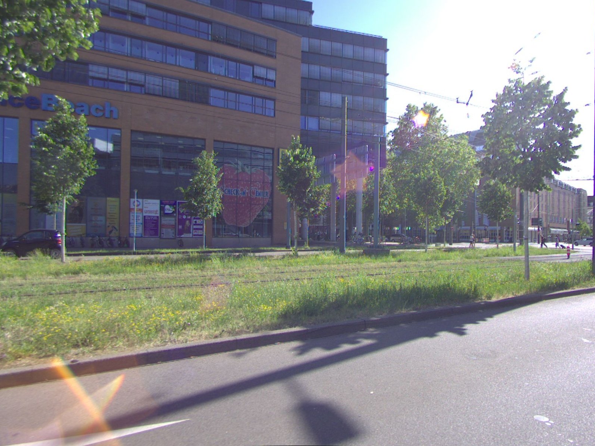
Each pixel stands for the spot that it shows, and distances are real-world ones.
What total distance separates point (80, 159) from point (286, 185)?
9.83 metres

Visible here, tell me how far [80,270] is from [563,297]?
46.9 ft

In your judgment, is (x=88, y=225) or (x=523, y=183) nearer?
(x=523, y=183)

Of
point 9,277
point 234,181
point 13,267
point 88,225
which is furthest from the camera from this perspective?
point 234,181

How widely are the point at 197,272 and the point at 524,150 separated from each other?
10.7 metres

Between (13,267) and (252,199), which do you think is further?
(252,199)

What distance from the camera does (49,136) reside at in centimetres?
1514

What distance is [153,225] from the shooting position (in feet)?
115

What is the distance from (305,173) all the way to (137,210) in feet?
70.2

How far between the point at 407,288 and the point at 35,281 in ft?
33.2

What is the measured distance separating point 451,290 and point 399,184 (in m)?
47.5

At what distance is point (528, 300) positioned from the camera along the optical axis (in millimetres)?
7598

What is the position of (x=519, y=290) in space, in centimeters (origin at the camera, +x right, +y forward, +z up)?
(500, 819, -146)

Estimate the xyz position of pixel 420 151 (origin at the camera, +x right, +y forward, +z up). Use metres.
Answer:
(16.97, 50.42, 9.49)

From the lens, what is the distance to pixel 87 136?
15660 millimetres

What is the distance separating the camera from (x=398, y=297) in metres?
6.82

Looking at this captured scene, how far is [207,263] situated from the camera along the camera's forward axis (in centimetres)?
1500

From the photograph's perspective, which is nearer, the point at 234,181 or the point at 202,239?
the point at 202,239

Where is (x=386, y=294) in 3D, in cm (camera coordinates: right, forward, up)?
(178, 731, -138)

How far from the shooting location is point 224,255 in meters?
18.6

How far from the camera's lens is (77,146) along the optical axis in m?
15.2

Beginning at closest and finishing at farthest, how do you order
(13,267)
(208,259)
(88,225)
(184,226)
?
(13,267) < (208,259) < (88,225) < (184,226)

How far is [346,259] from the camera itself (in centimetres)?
1848
